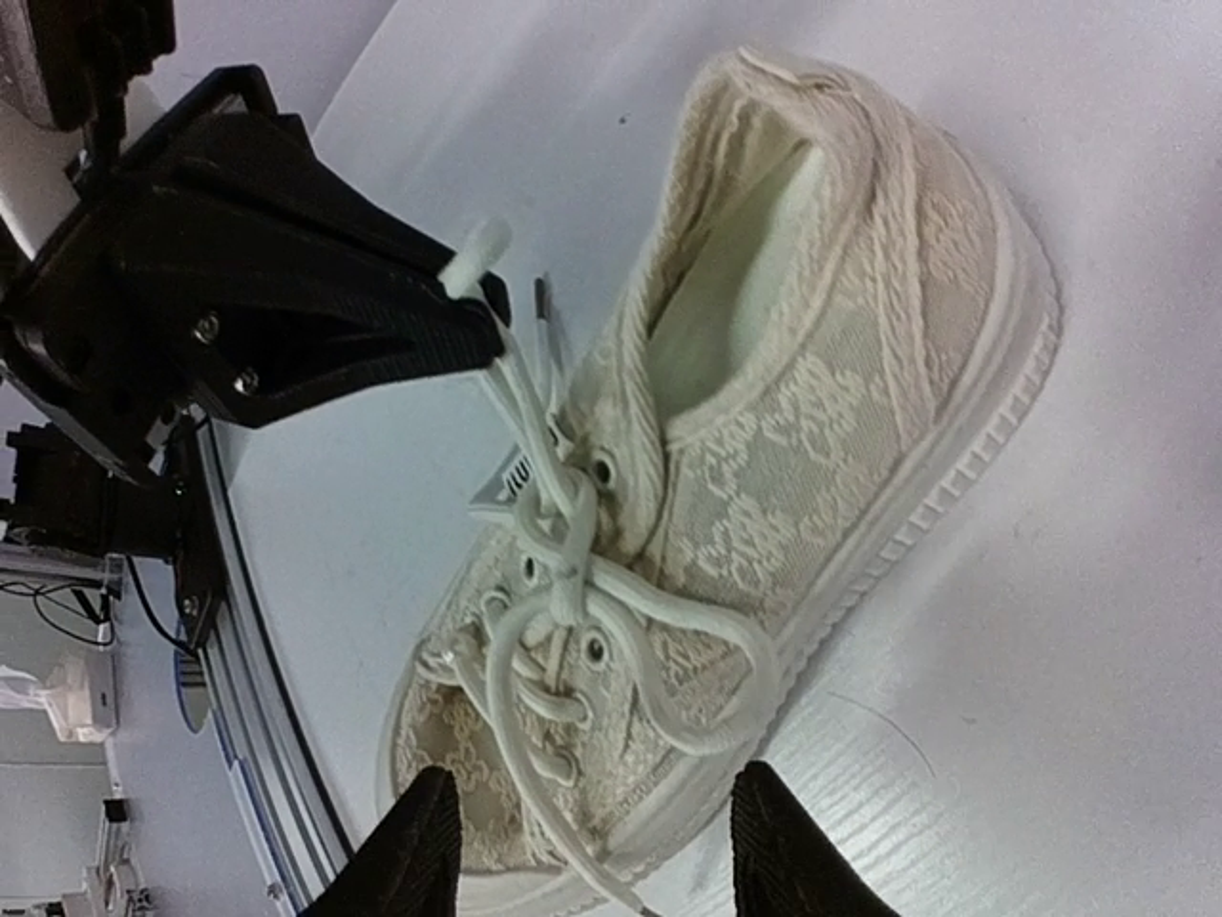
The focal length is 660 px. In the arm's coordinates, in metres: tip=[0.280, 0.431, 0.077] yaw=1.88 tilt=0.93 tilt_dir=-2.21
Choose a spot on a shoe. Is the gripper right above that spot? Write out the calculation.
Shoe: pixel (825, 348)
Spot straight below the gripper: (714, 752)
Offset right in the picture ~ 0.034 m
Offset up in the picture ~ 0.067 m
Picture right, in the arm's axes = (cos(yaw), sin(yaw)) = (cos(1.88), sin(1.88)) = (-0.304, 0.953)
Picture up, in the arm's axes = (-sin(yaw), cos(yaw)) = (-0.953, -0.304)
Move = offset right * picture right + offset up * picture up = 0.034 * (-0.304, 0.953) + 0.067 * (-0.953, -0.304) = (-0.074, 0.012) m
New position = tip + move = (0.280, 0.431) + (-0.074, 0.012) = (0.206, 0.443) m
Length of the move = sqrt((-0.074)**2 + 0.012**2) = 0.075 m
Lined up (within 0.02 m)? 0.075 >= 0.02, so no
